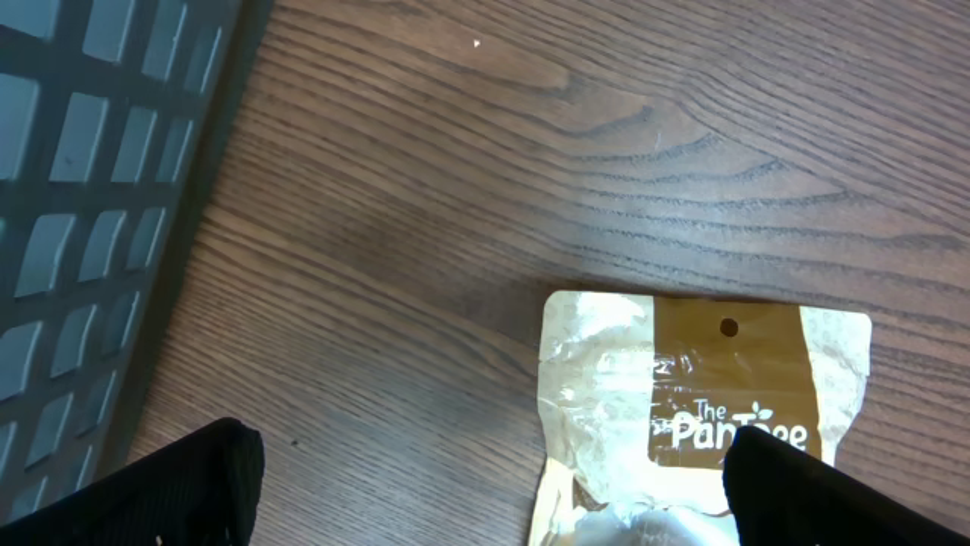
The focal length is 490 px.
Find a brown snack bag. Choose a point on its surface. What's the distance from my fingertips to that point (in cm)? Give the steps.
Where the fingertips would meet: at (481, 449), depth ≈ 9.5 cm
Brown snack bag: at (669, 370), depth ≈ 18.8 cm
Ahead = object depth - fingertip depth = 18.8 - 9.5 = 9.3 cm
Right of the fingertips ≈ 7.1 cm
Down from the fingertips ≈ 0.3 cm
Total distance = √(ahead² + right² + down²) = √(9.3² + 7.1² + 0.3²) = 11.7 cm
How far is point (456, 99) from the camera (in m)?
0.227
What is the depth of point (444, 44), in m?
0.224
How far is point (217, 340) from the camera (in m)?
0.250
